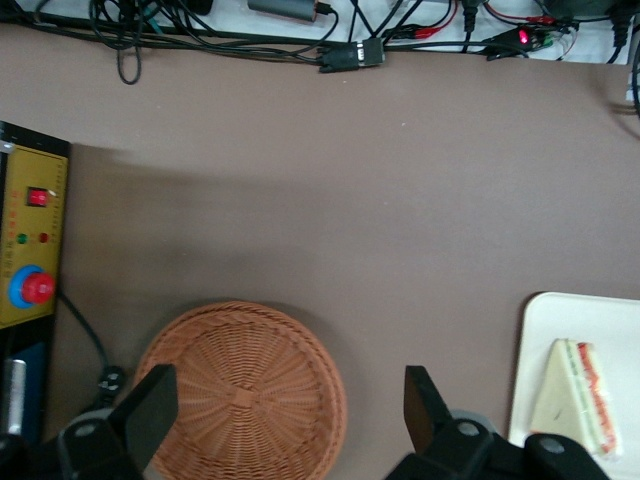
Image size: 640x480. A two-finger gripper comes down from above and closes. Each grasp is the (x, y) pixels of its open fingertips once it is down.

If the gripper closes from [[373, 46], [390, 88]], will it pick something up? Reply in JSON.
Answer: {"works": false, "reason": "finger_hits_object"}

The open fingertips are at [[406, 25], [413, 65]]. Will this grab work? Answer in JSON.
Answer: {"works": false, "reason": "off_balance"}

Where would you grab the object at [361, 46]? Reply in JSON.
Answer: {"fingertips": [[367, 35], [376, 74]]}

